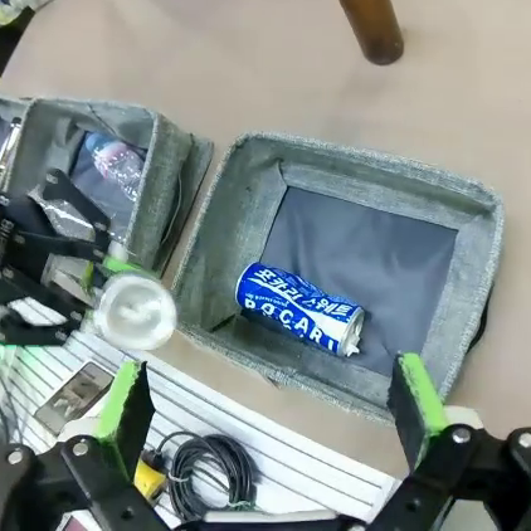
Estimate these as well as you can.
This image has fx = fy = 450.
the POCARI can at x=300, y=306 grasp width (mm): 51
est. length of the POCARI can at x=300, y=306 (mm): 136
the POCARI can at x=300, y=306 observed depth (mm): 439
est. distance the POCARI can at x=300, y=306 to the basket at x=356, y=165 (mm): 148
